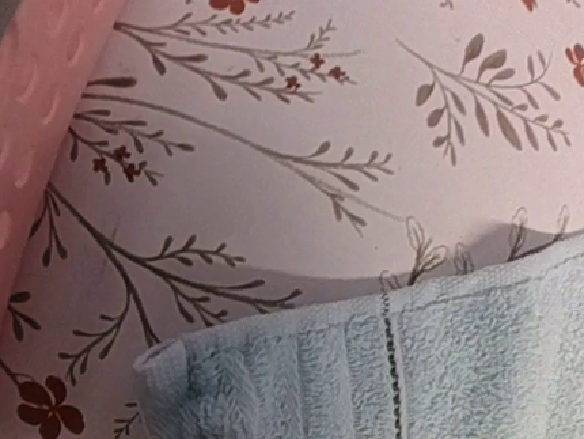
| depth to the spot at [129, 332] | 0.11 meters. |
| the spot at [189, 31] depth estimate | 0.12 meters. |
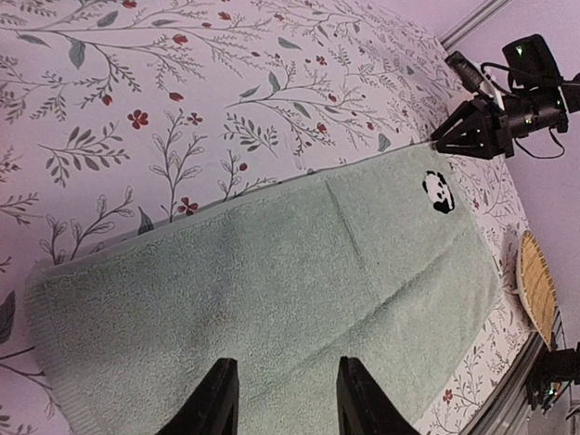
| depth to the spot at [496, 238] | 0.44 meters. |
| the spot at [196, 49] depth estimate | 0.26 meters. |
